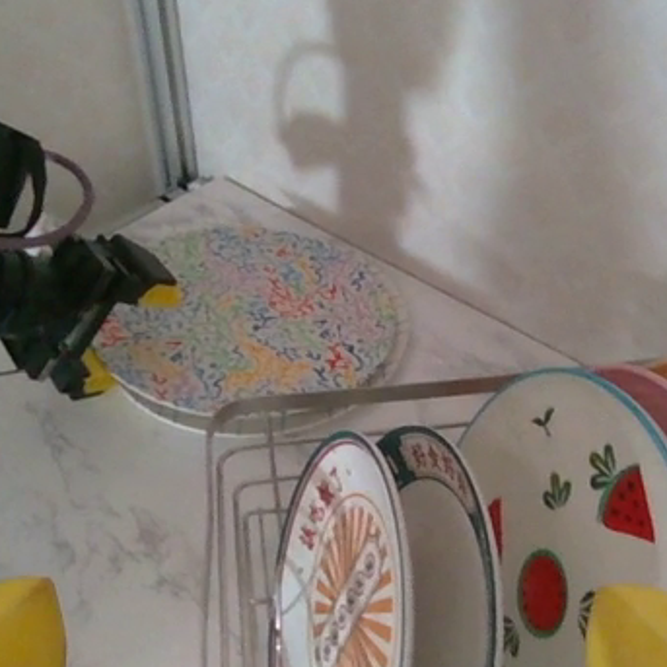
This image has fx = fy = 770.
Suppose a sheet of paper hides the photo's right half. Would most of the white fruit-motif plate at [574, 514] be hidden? yes
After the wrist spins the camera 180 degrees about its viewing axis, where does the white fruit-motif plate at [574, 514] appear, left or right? left
